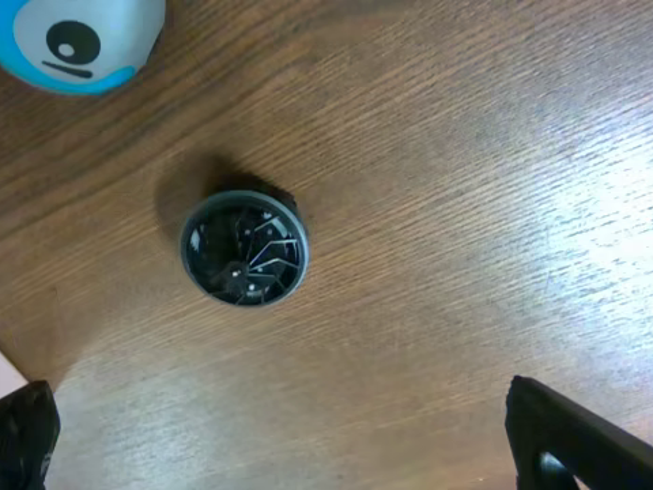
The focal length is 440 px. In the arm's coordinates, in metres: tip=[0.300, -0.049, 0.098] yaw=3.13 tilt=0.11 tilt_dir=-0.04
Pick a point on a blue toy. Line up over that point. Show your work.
Blue toy: pixel (72, 45)
Spot straight below the gripper: (294, 242)
Gap right in the image ≈ -0.062 m
Gap up in the image ≈ 0.070 m
Image right, in the arm's axes = (cos(yaw), sin(yaw)) = (cos(3.13), sin(3.13)) = (-1.000, 0.012)
Image up, in the arm's axes = (-sin(yaw), cos(yaw)) = (-0.012, -1.000)
Move = gap right × image right + gap up × image up = -0.062 × (-1.000, 0.012) + 0.070 × (-0.012, -1.000) = (0.061, -0.071) m
Goal = tip + move = (0.300, -0.049) + (0.061, -0.071) = (0.361, -0.120) m
Distance to move = √(0.061² + (-0.071)²) = 0.094 m
Lined up before moving (within 0.02 m)? 0.094 ≥ 0.02, so no
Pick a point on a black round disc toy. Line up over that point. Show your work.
Black round disc toy: pixel (244, 247)
Spot straight below the gripper: (294, 242)
Gap right in the image ≈ -0.020 m
Gap up in the image ≈ -0.002 m
Image right, in the arm's axes = (cos(yaw), sin(yaw)) = (cos(3.13), sin(3.13)) = (-1.000, 0.012)
Image up, in the arm's axes = (-sin(yaw), cos(yaw)) = (-0.012, -1.000)
Move = gap right × image right + gap up × image up = -0.020 × (-1.000, 0.012) + (-0.002) × (-0.012, -1.000) = (0.020, 0.002) m
Goal = tip + move = (0.300, -0.049) + (0.020, 0.002) = (0.320, -0.047) m
Distance to move = √(0.020² + 0.002²) = 0.02010 m
Lined up before moving (within 0.02 m)? 0.02010 ≥ 0.02, so no
